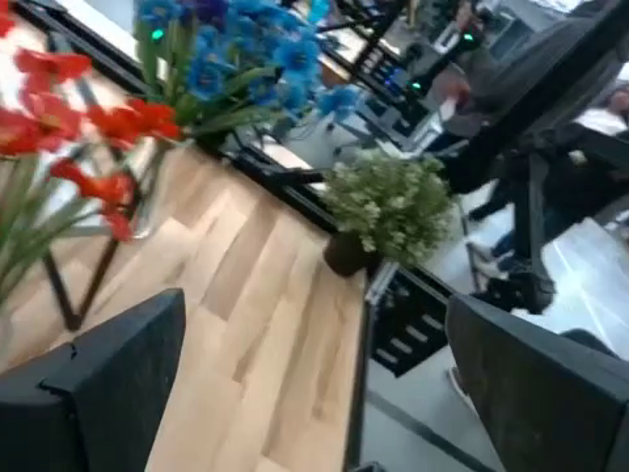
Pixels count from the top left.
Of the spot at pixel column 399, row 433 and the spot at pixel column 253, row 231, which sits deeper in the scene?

the spot at pixel column 399, row 433

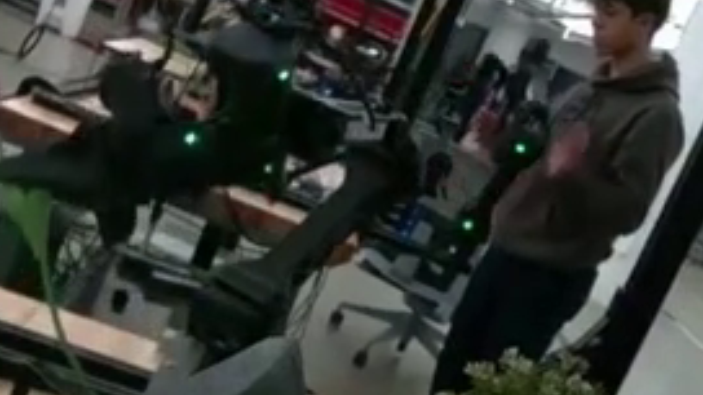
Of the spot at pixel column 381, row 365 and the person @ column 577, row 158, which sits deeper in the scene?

the spot at pixel column 381, row 365

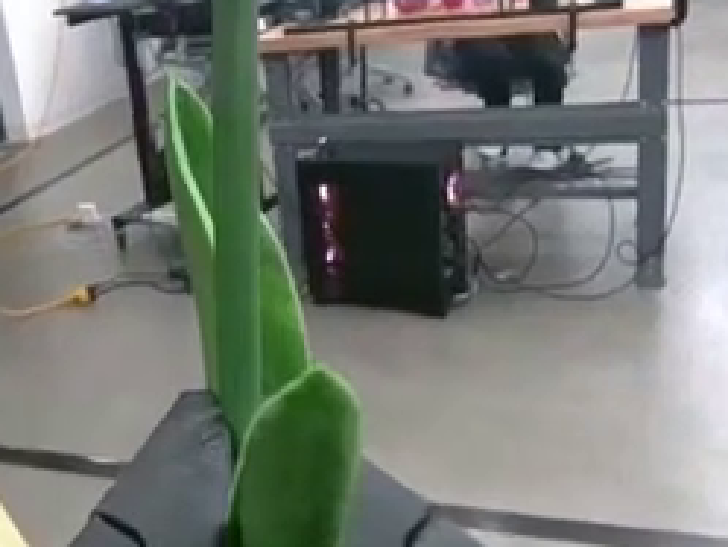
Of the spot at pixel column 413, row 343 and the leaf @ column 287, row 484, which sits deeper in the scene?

the spot at pixel column 413, row 343

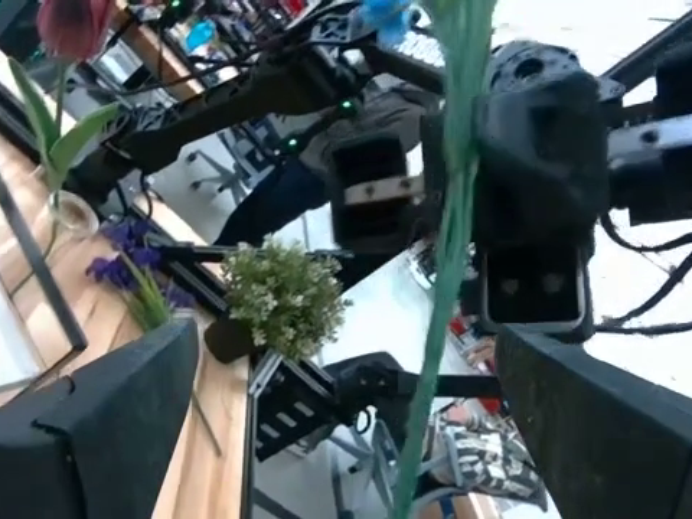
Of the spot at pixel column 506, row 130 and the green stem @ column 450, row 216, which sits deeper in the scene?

the spot at pixel column 506, row 130

